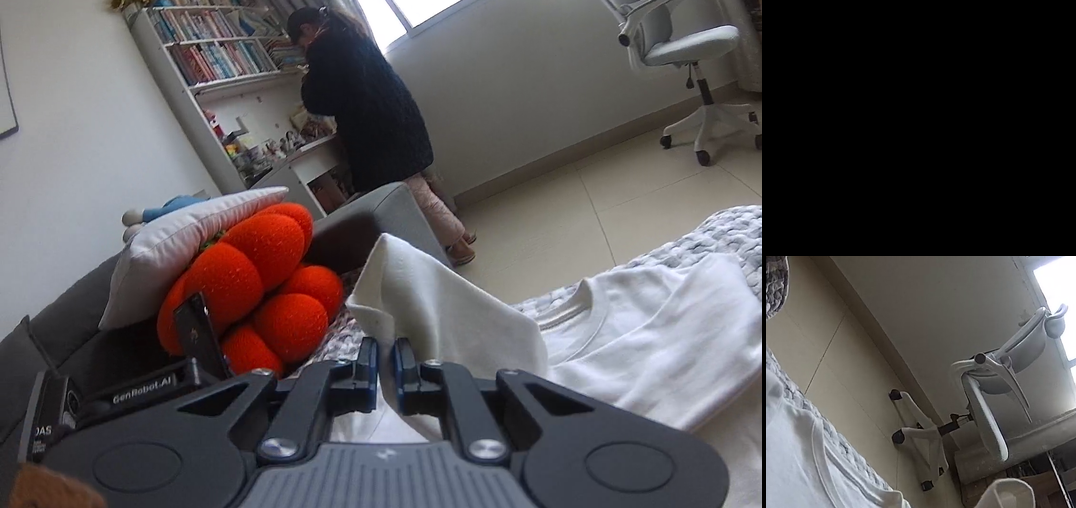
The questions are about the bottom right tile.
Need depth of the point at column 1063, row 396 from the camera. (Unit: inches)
I'd estimate 94.6 inches.
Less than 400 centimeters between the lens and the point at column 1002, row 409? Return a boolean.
true
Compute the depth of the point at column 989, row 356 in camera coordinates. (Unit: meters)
I'd estimate 1.656 meters.
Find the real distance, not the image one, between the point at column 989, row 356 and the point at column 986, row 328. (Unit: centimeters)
They're about 54.7 centimeters apart.
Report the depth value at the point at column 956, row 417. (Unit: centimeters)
Somewhere near 170.7 centimeters.
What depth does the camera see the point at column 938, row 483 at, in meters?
The depth is 2.000 meters.
